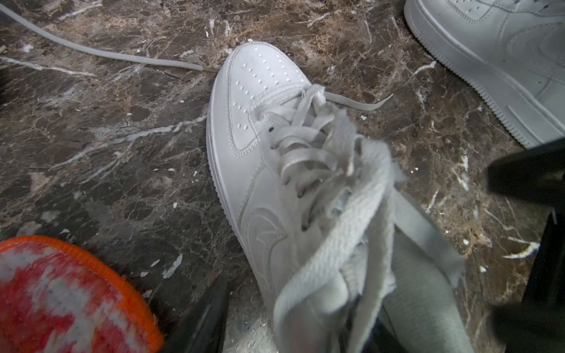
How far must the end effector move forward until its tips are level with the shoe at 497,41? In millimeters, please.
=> 215 millimeters
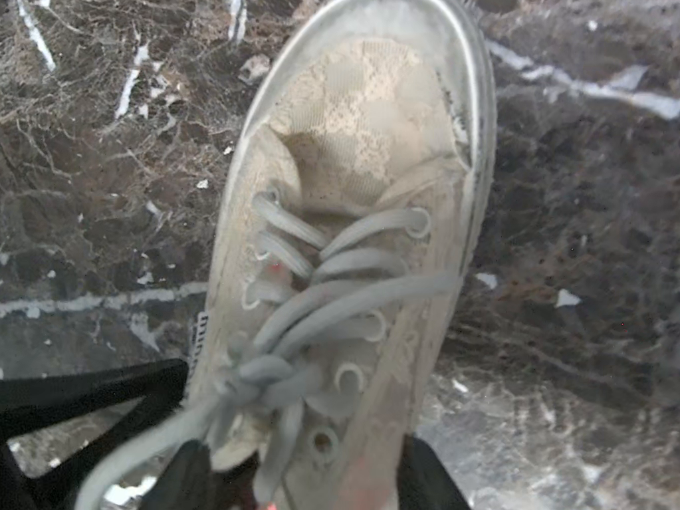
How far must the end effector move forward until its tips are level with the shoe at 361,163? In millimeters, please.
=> 76 millimeters
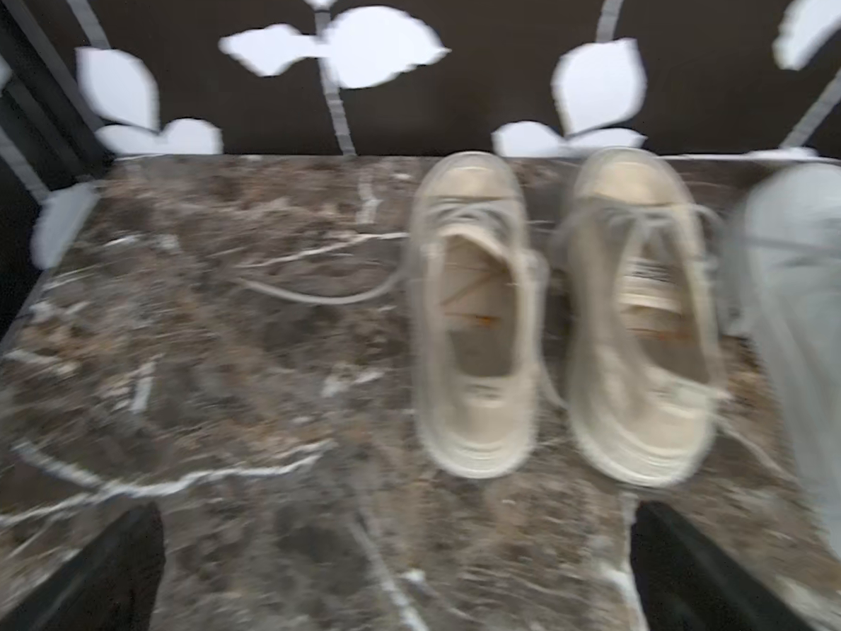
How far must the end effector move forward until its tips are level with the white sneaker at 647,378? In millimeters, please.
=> 140 millimeters
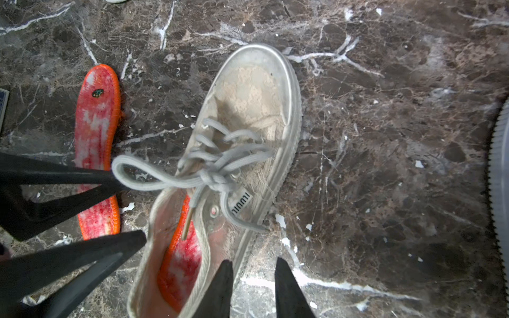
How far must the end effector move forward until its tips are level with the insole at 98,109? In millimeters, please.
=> 178 millimeters
